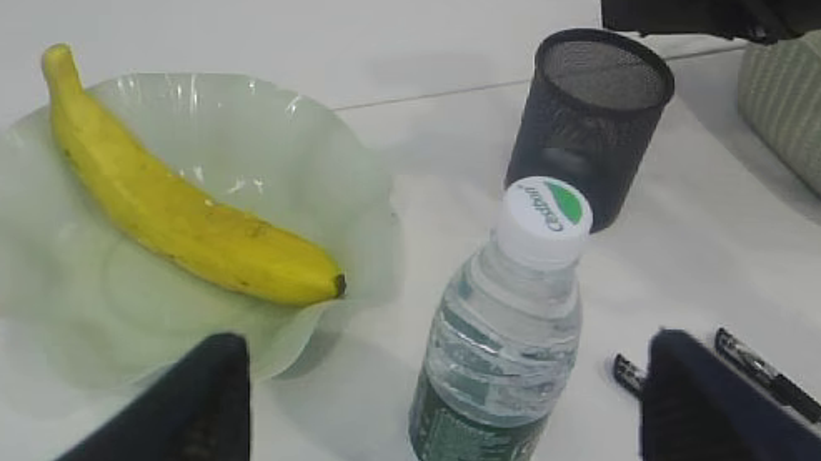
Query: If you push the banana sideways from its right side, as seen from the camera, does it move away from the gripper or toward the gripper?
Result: Away from the gripper
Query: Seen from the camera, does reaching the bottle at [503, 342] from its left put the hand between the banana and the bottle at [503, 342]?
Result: Yes
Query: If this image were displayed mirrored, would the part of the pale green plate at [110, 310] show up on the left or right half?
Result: Right
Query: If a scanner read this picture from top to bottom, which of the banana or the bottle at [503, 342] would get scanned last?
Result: The bottle
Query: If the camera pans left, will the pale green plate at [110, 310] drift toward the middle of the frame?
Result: Yes
